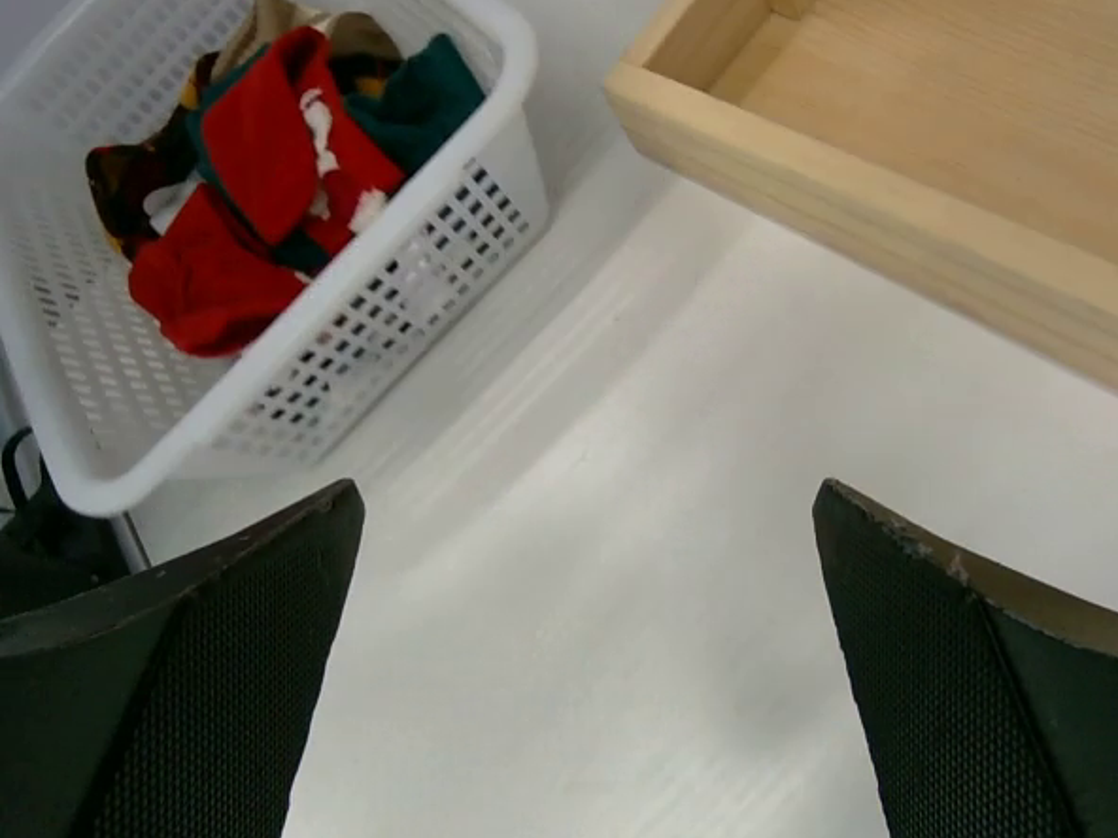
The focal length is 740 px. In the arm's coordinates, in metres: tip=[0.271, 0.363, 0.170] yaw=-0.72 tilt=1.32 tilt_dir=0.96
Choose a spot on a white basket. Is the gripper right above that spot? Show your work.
White basket: at (127, 412)
Spot straight below the gripper: (742, 605)
Offset right in the picture ≈ -0.263 m
Offset up in the picture ≈ 0.091 m
Picture right, in the arm's axes = (cos(yaw), sin(yaw)) = (cos(-0.72), sin(-0.72)) = (0.752, -0.659)
Picture up, in the arm's axes = (-sin(yaw), cos(yaw)) = (0.659, 0.752)
Move = offset right × picture right + offset up × picture up = -0.263 × (0.752, -0.659) + 0.091 × (0.659, 0.752) = (-0.138, 0.242) m
New position = tip + move = (0.271, 0.363) + (-0.138, 0.242) = (0.133, 0.605) m
Length of the move = √((-0.138)² + 0.242²) = 0.279 m
Lined up (within 0.02 m)? 0.279 ≥ 0.02, so no
